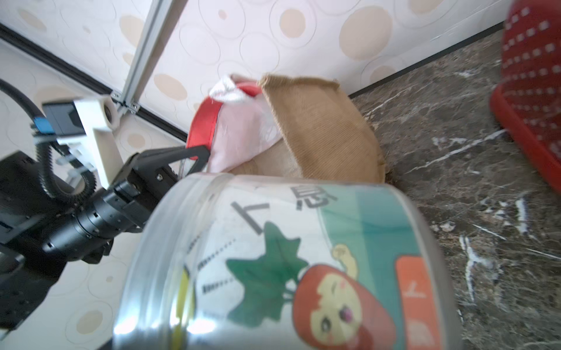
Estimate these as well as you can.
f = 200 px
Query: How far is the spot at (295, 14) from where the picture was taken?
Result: 41.5 centimeters
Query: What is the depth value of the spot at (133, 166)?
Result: 21.6 centimeters
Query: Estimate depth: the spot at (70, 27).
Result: 53.0 centimeters
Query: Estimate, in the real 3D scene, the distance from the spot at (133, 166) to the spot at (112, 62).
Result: 61.7 centimeters
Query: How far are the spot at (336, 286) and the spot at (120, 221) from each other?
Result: 26.3 centimeters
